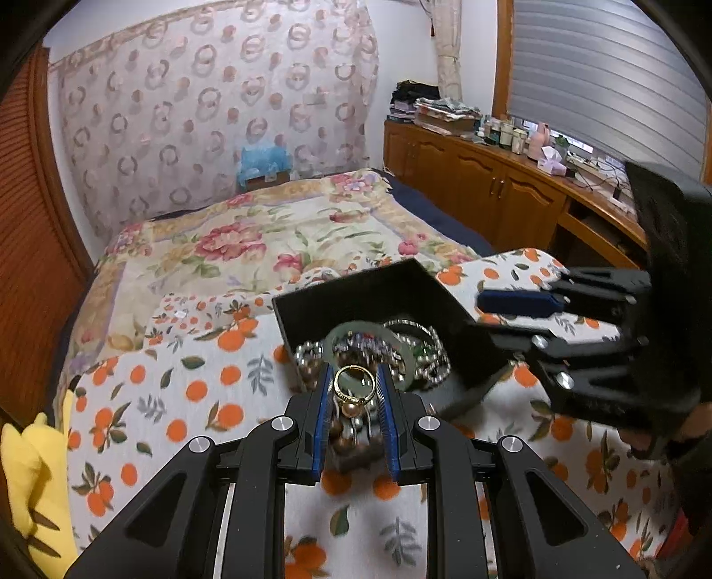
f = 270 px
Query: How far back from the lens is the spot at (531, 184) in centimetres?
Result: Close to 102.9 centimeters.
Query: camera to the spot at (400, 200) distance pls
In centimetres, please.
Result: The spot at (400, 200) sits about 114.5 centimeters away.
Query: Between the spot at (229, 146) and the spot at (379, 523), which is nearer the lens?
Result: The spot at (379, 523) sits closer.
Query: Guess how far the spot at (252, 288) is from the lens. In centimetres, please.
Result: Its depth is about 70.8 centimeters.
